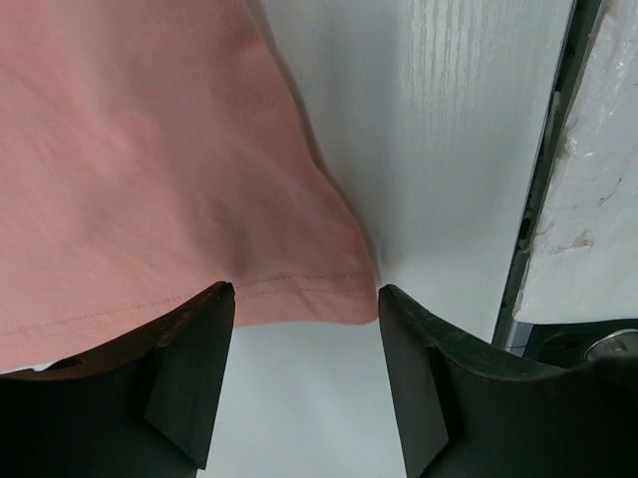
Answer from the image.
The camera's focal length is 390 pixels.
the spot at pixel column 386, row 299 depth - 12.9 cm
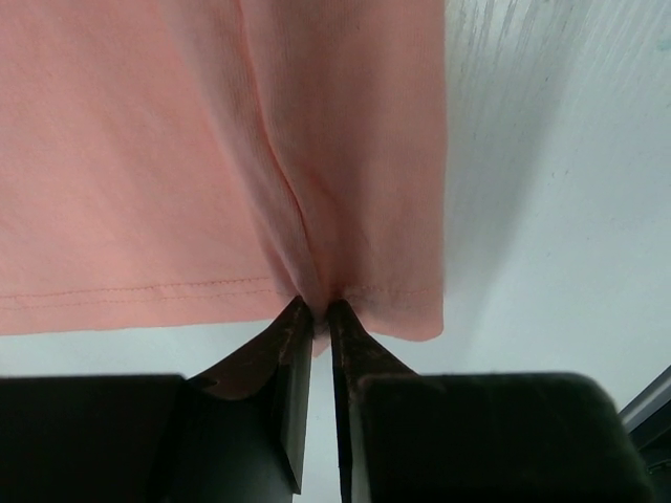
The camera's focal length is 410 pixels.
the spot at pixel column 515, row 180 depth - 11.9 cm
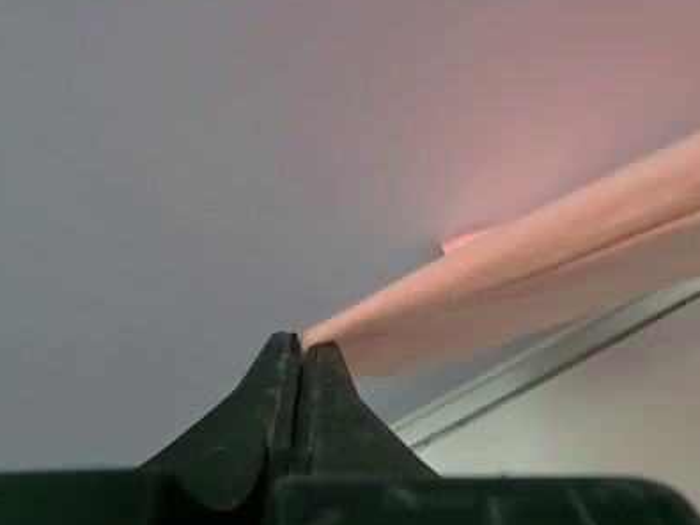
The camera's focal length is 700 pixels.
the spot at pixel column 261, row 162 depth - 42.1 cm
